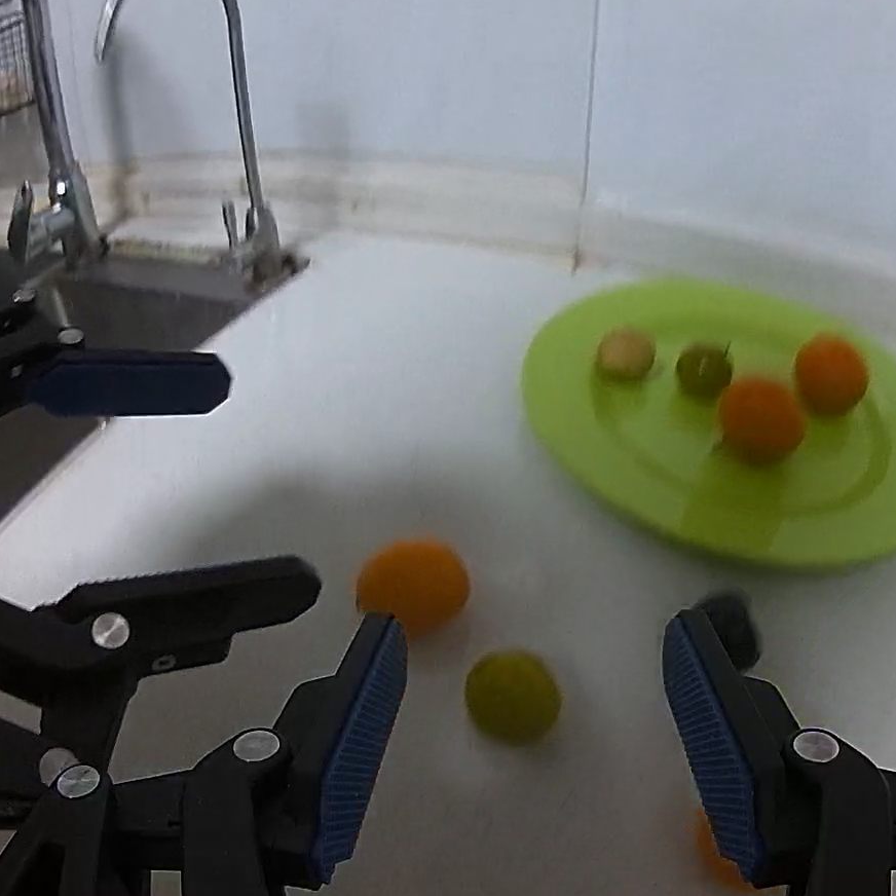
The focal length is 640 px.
direction to move the green plate at pixel (x=855, y=508) to reach the sink at pixel (x=136, y=301), left or right: left
Since the yellow-green fruit at pixel (x=513, y=695) won't move, the sink at pixel (x=136, y=301) must go to the right in the image to meet it.
Considering only the image's vertical axis, the way the sink at pixel (x=136, y=301) lies from the yellow-green fruit at pixel (x=513, y=695) is up.
the depth move for the sink at pixel (x=136, y=301) to reach the green plate at pixel (x=855, y=508), relative to the camera, is closer
In image terms, the vertical direction the green plate at pixel (x=855, y=508) must move to reach the yellow-green fruit at pixel (x=513, y=695) is down.
toward the sink at pixel (x=136, y=301), the camera-relative depth direction for the yellow-green fruit at pixel (x=513, y=695): farther
